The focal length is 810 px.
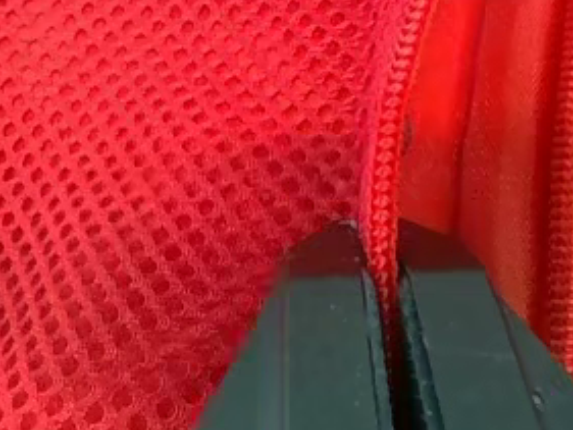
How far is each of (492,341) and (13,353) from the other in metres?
0.070

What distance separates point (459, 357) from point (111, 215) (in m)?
0.062

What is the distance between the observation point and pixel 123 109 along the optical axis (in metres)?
0.119

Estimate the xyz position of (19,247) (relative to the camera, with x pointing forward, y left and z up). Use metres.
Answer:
(0.117, 0.039, -0.005)

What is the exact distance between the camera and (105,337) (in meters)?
0.106

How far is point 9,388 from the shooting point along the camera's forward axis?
10.9cm

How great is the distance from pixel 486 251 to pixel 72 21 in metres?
0.075

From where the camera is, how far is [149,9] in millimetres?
125

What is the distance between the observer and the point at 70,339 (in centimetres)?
10.7

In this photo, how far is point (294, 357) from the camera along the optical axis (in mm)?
66

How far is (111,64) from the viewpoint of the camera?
12.2cm

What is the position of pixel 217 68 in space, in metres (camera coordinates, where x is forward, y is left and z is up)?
(0.117, 0.010, 0.022)

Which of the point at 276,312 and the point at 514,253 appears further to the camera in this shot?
the point at 514,253

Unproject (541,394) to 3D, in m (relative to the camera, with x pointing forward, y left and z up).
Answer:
(0.066, -0.021, -0.015)

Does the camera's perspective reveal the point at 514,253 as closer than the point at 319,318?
No

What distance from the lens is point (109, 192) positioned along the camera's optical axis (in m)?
0.114

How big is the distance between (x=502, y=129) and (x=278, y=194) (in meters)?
0.034

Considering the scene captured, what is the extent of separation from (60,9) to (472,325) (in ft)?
0.305

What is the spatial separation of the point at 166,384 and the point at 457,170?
50mm

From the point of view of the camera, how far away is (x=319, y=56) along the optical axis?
0.111 m
